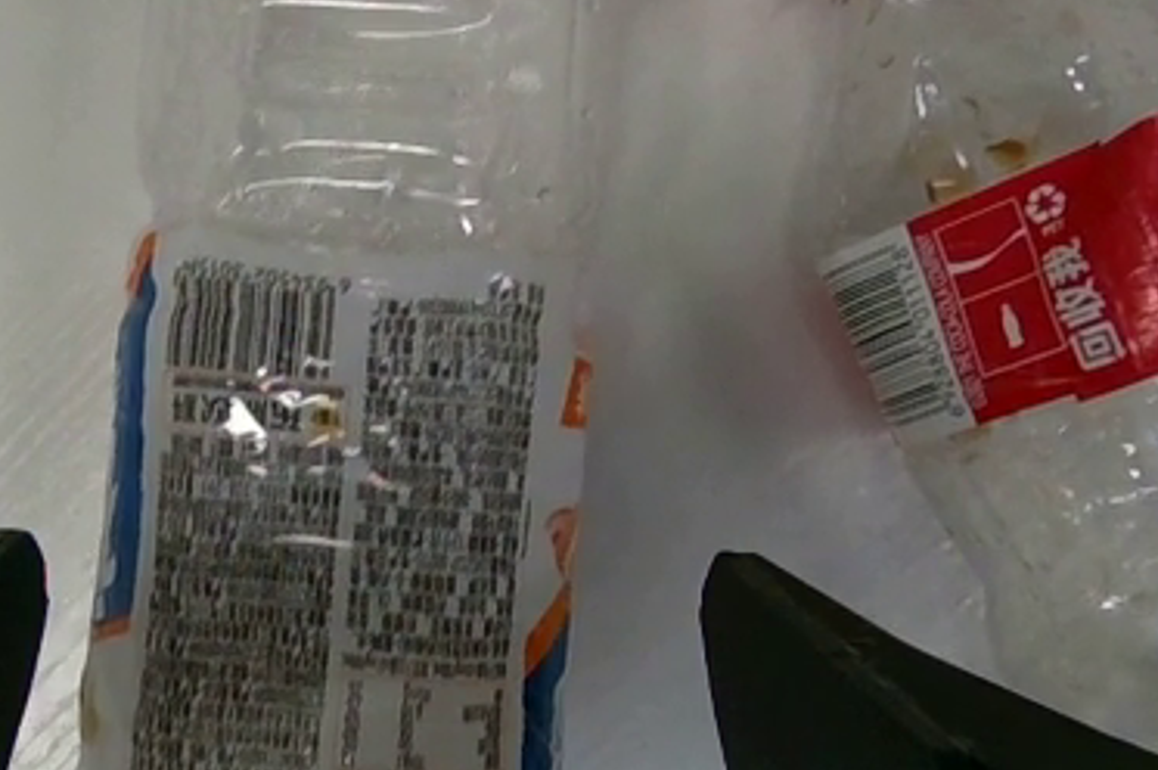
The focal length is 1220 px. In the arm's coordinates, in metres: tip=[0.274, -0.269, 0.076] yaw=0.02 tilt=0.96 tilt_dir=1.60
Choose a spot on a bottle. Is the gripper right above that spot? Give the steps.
Bottle: pixel (1069, 249)
Where the gripper would land: (366, 576)
Error right in the picture ≈ 0.091 m
Error up in the picture ≈ 0.043 m
Picture right, in the arm's axes = (cos(yaw), sin(yaw)) = (cos(0.02), sin(0.02)) = (1.000, 0.020)
Picture up, in the arm's axes = (-sin(yaw), cos(yaw)) = (-0.020, 1.000)
Move = error right × picture right + error up × picture up = 0.091 × (1.000, 0.020) + 0.043 × (-0.020, 1.000) = (0.090, 0.045) m
New position = tip + move = (0.274, -0.269) + (0.090, 0.045) = (0.364, -0.224) m
Length of the move = √(0.090² + 0.045²) = 0.101 m
Lined up (within 0.02 m)? 0.101 ≥ 0.02, so no
